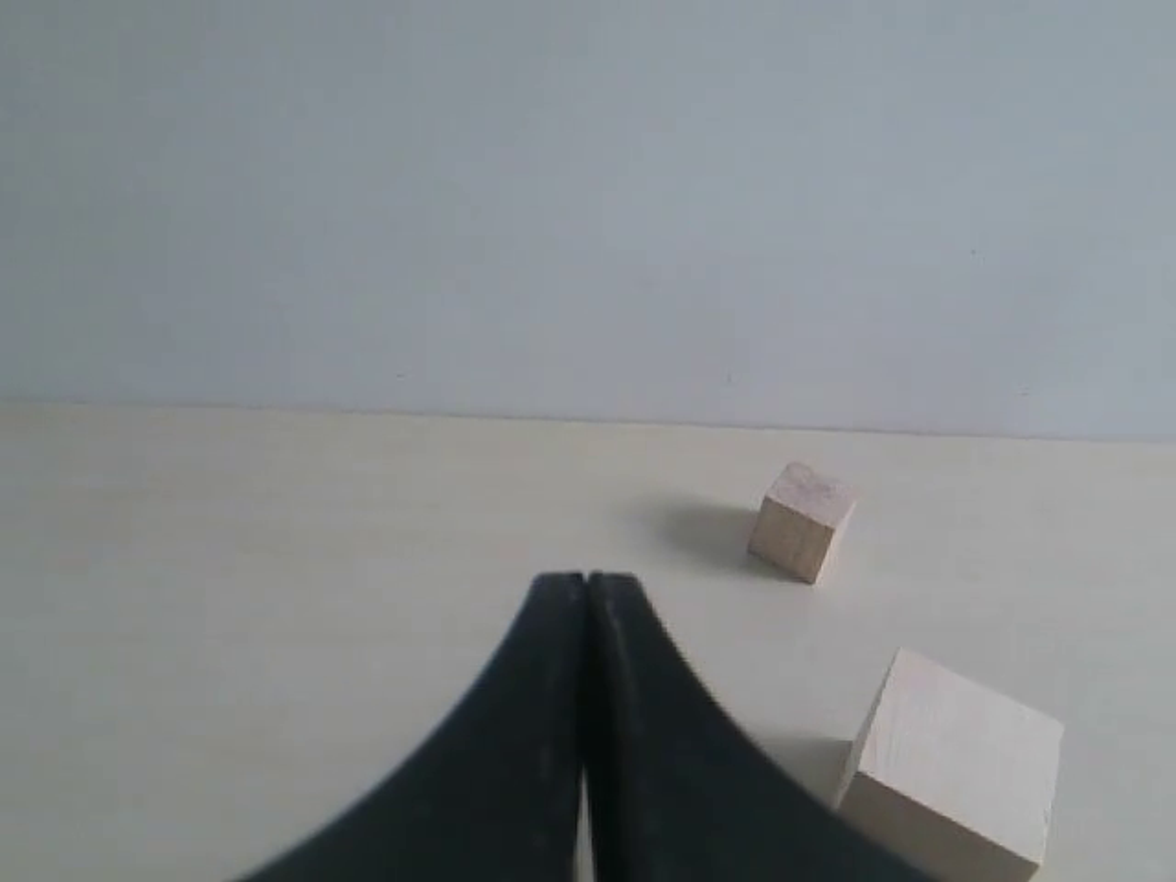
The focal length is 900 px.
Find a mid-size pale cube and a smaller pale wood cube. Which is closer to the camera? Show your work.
Mid-size pale cube: pixel (949, 780), depth ~ 39.9 cm
Smaller pale wood cube: pixel (805, 506), depth ~ 58.2 cm
Depths: 39.9 < 58.2
Answer: mid-size pale cube
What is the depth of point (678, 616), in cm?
56.1
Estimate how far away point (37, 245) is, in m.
0.582
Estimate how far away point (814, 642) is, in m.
0.558
